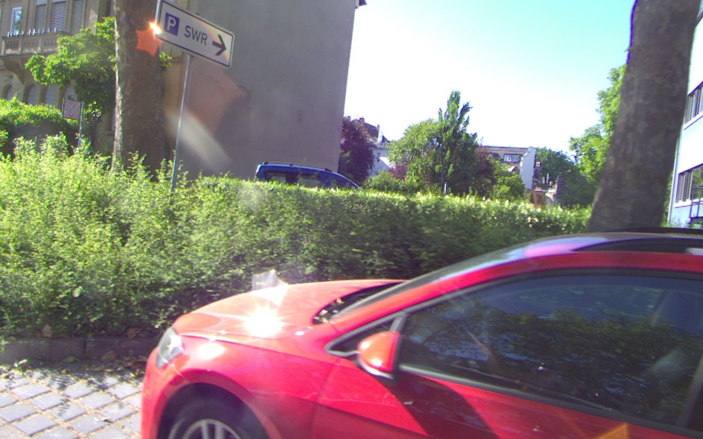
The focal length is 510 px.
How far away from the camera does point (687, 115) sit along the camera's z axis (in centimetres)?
417

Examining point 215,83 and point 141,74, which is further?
point 215,83

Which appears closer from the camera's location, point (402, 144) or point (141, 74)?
point (141, 74)

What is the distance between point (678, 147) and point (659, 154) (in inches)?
7.6

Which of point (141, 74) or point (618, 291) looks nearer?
point (618, 291)

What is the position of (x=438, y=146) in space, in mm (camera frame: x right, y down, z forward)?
(6962, -5754, 41785)

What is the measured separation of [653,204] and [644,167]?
291 mm

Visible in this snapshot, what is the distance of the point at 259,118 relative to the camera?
21678 mm

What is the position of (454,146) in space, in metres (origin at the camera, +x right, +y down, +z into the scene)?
(8.17, -5.67, 41.21)

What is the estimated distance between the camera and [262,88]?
71.2 ft

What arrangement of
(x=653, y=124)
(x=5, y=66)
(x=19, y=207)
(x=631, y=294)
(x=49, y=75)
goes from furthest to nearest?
(x=5, y=66)
(x=49, y=75)
(x=19, y=207)
(x=653, y=124)
(x=631, y=294)

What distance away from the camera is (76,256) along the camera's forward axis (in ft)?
13.9

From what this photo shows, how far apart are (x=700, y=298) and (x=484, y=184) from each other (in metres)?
48.7

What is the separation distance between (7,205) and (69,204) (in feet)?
3.32

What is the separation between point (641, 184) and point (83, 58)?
1705 cm

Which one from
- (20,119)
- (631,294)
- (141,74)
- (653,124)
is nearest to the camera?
(631,294)

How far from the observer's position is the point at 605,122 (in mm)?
45766

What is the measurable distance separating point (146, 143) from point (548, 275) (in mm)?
6245

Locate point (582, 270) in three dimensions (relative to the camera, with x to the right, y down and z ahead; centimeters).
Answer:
(74, 16, 171)

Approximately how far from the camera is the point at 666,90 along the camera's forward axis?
13.6 feet

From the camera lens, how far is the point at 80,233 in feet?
15.5

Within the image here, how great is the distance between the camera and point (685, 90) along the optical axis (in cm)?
413

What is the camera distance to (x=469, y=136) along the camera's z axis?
1706 inches
